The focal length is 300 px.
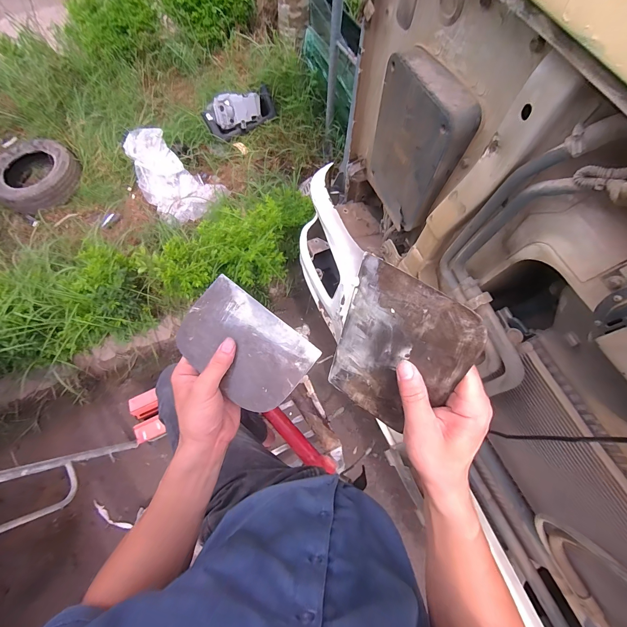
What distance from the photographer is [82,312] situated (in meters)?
1.773

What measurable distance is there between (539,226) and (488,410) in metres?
0.380

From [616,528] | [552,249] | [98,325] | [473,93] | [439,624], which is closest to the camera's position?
[439,624]

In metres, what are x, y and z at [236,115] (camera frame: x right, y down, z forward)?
(-0.621, -1.603, 2.442)

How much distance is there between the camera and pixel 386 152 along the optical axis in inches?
28.46

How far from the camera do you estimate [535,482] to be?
2.427 ft

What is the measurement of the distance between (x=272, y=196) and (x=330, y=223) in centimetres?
116.0

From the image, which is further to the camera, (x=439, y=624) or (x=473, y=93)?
(x=473, y=93)

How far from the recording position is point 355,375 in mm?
341

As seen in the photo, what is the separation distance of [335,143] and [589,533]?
2.527 metres

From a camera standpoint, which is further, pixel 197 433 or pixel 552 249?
pixel 552 249

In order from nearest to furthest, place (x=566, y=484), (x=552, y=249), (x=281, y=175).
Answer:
(x=552, y=249)
(x=566, y=484)
(x=281, y=175)

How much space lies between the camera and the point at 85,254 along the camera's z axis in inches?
71.57

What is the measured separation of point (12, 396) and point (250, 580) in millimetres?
2491

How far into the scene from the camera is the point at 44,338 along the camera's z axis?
1.734m

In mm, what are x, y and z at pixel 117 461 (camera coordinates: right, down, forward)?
(-1198, 905, 1837)

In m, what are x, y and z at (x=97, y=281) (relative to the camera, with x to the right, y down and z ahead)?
(-1.276, -0.187, 1.778)

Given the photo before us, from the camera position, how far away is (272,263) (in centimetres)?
194.0

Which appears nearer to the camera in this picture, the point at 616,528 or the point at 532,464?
the point at 616,528

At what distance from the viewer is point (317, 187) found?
1157 mm

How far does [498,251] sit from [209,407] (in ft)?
1.842

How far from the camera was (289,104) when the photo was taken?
2.399 meters

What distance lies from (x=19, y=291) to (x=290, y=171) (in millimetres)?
1953
